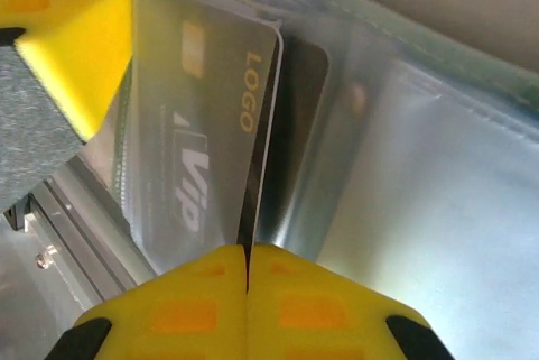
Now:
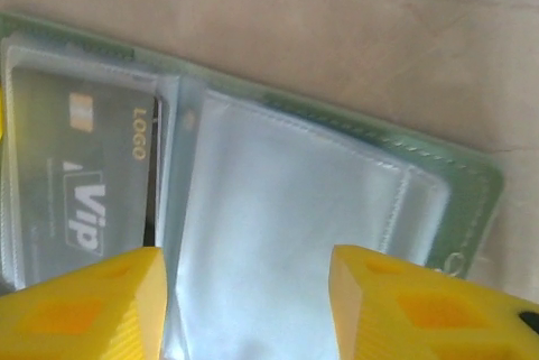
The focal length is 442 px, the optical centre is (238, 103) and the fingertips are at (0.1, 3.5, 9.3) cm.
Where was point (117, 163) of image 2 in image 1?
[222, 129]
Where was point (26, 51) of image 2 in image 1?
out of view
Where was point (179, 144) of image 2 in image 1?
[334, 128]
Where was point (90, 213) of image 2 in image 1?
[193, 186]
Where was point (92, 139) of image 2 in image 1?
[201, 90]
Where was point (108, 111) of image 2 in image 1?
[220, 54]
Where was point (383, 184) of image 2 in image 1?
out of view
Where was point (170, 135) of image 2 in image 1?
[322, 112]
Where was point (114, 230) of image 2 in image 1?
[213, 216]
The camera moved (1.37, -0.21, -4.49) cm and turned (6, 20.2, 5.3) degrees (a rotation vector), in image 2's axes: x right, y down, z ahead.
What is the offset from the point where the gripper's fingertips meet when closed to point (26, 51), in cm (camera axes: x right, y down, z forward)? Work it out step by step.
Match in image 1: out of view, so can't triangulate
Estimated depth ~ 13.4 cm
Right of the camera = (x - centre x) * depth / focal length = (26 - 238) * 13.4 / 442 = -6.4 cm
Down from the camera = (y - centre y) * depth / focal length = (51 - 103) * 13.4 / 442 = -1.6 cm
Offset = (right, down, depth) - fingertips = (-6.4, -1.6, 13.4) - (0.1, 3.5, 9.3) = (-6.5, -5.1, 4.1) cm
Between the fingers? no
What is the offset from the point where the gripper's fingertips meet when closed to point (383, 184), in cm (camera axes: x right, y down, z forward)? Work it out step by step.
Match in image 1: out of view, so can't triangulate
Estimated depth ~ 10.1 cm
Right of the camera = (x - centre x) * depth / focal length = (383 - 238) * 10.1 / 442 = 3.3 cm
Down from the camera = (y - centre y) * depth / focal length = (184 - 103) * 10.1 / 442 = 1.9 cm
Offset = (right, down, depth) - fingertips = (3.3, 1.9, 10.1) - (0.1, 3.5, 9.3) = (3.2, -1.6, 0.8) cm
Between the fingers? maybe
